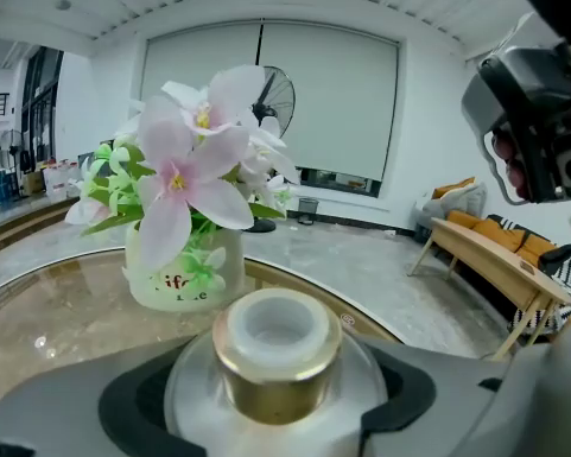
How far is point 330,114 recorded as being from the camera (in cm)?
206.9

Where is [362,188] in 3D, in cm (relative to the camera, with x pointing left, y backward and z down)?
(-104.8, -236.6, -55.9)

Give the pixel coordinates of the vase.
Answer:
(184, 273)

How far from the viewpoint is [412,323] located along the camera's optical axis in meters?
0.818

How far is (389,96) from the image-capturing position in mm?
1940

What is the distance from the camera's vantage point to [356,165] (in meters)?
2.246

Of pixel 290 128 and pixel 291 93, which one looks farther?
pixel 290 128

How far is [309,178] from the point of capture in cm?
242.9

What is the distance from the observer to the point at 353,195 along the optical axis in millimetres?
2204

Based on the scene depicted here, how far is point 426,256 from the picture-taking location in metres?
1.675

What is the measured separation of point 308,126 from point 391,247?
5.656ft

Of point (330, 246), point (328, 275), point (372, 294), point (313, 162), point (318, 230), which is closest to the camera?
point (372, 294)

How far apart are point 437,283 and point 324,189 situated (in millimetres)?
1634

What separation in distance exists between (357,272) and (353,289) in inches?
8.87

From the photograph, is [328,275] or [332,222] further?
[332,222]

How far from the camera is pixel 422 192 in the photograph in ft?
7.019

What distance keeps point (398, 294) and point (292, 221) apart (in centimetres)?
140.8

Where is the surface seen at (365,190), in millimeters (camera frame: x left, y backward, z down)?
(-1085, -2372, -530)
